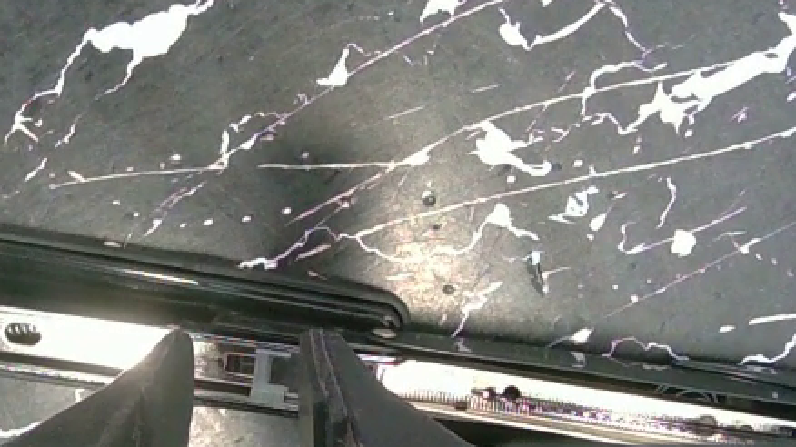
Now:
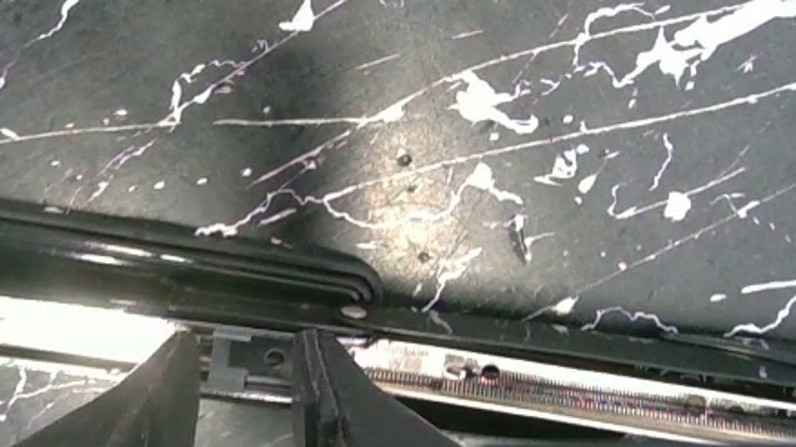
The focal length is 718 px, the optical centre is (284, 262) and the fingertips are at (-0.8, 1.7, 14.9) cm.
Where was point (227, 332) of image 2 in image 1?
[269, 351]
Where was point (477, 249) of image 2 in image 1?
[497, 282]
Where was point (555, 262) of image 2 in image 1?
[570, 294]
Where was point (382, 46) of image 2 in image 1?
[408, 99]
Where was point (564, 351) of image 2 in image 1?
[581, 370]
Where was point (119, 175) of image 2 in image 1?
[172, 213]
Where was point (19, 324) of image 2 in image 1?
[79, 342]
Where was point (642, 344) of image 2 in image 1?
[656, 370]
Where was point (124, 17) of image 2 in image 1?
[181, 74]
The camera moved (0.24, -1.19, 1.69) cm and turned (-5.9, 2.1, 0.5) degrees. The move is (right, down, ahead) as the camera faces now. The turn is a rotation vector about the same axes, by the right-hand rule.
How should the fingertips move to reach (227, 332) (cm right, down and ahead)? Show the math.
In image 1: (269, 351)
Lens distortion: small
Corrected for the turn = (269, 351) rotated by (5.9, -2.1, -0.5) degrees = (243, 277)
Disparity in y = 277 - 332 = -55 px
Pixels from centre = 277 - 262 = 15 px
Depth = (focal length · move down - pixels from centre · move ahead) / disparity = (718 · (-1.19) - 15 · 1.69) / (-55) = (-854.42 - 25.35) / (-55) = -879.77 / (-55) = 16.0 cm
Right of the camera = (x - centre x) · depth / focal length = (227 - 284) · 16.0 / 718 = -1.3 cm
Down from the camera = (y - centre y) · depth / focal length = (332 - 262) · 16.0 / 718 = 1.6 cm
Offset = (right, down, depth) - fingertips = (-1.3, 1.6, 16.0) - (-0.8, 1.7, 14.9) = (-0.5, -0.1, 1.1) cm
Is that point where the fingertips would close? maybe
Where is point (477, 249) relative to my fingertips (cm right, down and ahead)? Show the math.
In image 1: (497, 282)
Lens distortion: small
Corrected for the turn = (497, 282) rotated by (5.9, -2.1, -0.5) degrees = (469, 206)
Disparity in y = 206 - 249 = -43 px
Pixels from centre = 206 - 262 = -56 px
Depth = (focal length · move down - pixels from centre · move ahead) / disparity = (718 · (-1.19) - (-56) · 1.69) / (-43) = (-854.42 - (-94.64)) / (-43) = -759.78 / (-43) = 17.7 cm
Right of the camera = (x - centre x) · depth / focal length = (477 - 284) · 17.7 / 718 = 4.8 cm
Down from the camera = (y - centre y) · depth / focal length = (249 - 262) · 17.7 / 718 = -0.3 cm
Offset = (right, down, depth) - fingertips = (4.8, -0.3, 17.7) - (-0.8, 1.7, 14.9) = (5.6, -2.0, 2.8) cm
Is that point where the fingertips would close? no
